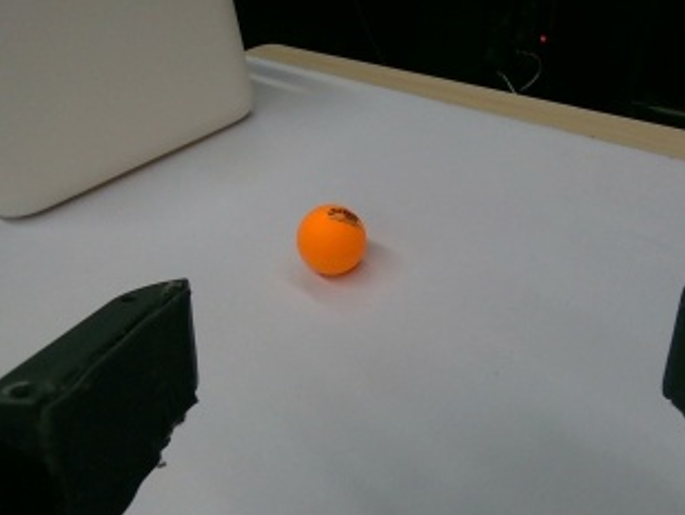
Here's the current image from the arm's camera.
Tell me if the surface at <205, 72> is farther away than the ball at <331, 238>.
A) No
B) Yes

B)

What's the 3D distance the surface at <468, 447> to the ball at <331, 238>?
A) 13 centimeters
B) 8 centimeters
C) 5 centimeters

A)

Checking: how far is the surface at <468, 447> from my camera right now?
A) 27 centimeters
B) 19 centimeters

B)

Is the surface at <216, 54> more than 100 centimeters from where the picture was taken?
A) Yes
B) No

B)

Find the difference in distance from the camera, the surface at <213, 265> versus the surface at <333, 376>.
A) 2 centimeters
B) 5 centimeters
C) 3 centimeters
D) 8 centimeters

D)

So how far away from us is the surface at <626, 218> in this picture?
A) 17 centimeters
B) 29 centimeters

B)

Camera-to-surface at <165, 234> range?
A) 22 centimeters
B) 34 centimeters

B)

